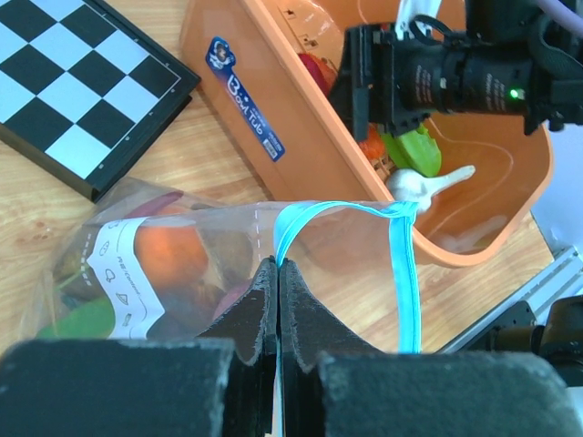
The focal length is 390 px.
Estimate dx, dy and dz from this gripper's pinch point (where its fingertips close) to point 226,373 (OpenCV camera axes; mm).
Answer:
(-1, -6, -116)

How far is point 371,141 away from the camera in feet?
1.562

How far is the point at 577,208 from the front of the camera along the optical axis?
68.6 cm

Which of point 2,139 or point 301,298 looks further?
point 2,139

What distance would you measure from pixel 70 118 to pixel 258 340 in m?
0.322

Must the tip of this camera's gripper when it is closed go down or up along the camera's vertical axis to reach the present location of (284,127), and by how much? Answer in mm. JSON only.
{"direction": "up", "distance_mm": 96}

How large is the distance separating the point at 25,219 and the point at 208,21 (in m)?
0.230

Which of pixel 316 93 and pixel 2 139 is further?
pixel 2 139

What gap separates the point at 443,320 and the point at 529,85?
0.319 metres

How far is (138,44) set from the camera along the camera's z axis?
375mm

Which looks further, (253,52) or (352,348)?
(253,52)

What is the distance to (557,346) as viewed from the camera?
0.424 metres

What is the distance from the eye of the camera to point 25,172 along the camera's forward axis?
328mm

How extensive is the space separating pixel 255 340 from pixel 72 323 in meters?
0.259

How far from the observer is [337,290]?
44.1cm

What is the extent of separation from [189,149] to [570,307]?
0.456 m

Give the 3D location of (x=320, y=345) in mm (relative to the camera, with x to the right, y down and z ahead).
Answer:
(6, 25, 76)

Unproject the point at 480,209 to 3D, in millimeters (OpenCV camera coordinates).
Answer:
(205, -9, 429)

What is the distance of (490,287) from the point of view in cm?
56.8

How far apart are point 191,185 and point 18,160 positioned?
149 mm

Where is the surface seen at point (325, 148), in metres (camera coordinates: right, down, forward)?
(0.027, -0.055, 0.311)

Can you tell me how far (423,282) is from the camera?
506 millimetres

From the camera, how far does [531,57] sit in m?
0.269

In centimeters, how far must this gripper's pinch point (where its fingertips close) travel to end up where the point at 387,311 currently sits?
34.9

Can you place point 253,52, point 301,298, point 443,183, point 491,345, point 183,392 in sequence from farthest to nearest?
1. point 491,345
2. point 443,183
3. point 253,52
4. point 301,298
5. point 183,392

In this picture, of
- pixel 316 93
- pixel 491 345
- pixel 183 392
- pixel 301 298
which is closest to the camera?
pixel 183 392

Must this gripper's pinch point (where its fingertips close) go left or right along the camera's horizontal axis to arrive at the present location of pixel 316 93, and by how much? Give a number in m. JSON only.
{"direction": "right", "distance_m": 0.022}
